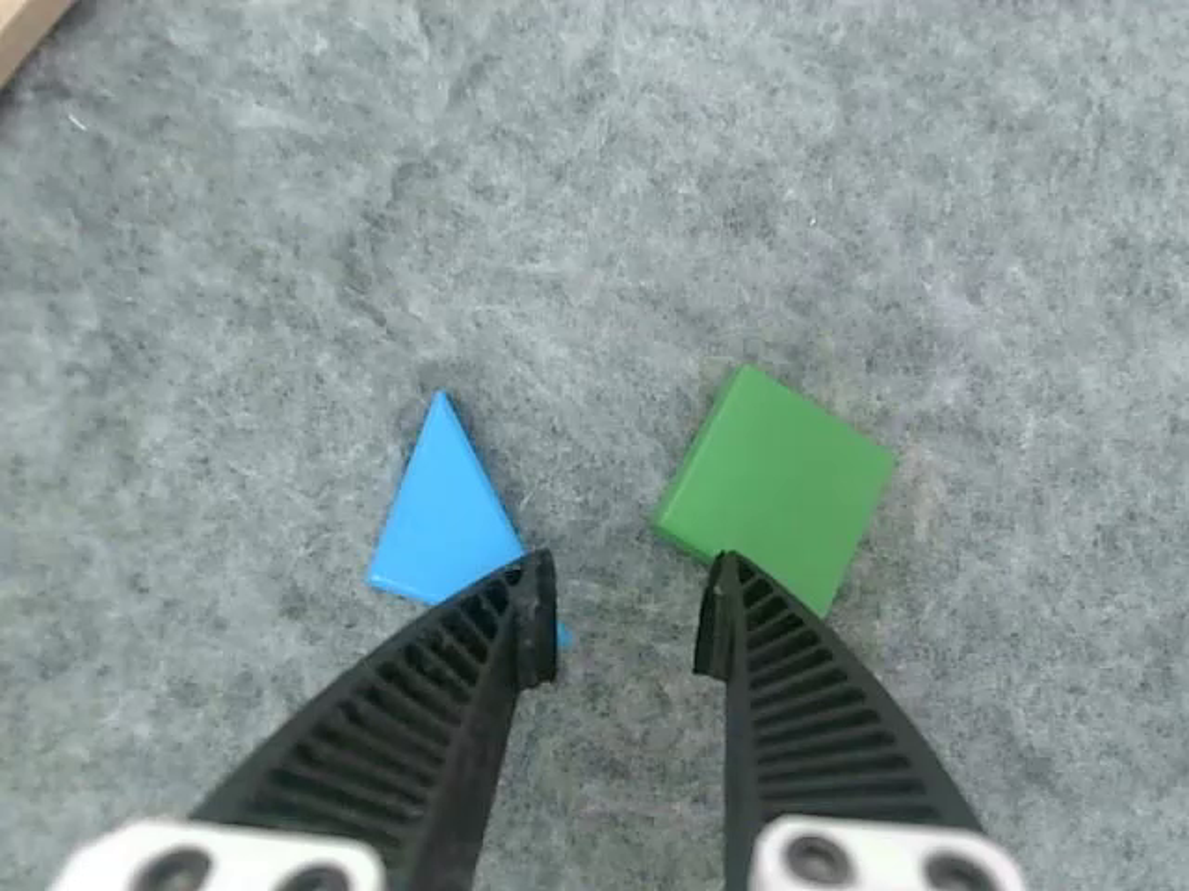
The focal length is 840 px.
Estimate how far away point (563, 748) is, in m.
0.146
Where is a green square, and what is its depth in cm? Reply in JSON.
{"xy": [779, 487], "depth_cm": 15.3}
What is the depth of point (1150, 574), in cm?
18.3
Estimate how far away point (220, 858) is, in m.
0.070
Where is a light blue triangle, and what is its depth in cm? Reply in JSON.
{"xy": [448, 522], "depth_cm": 14.0}
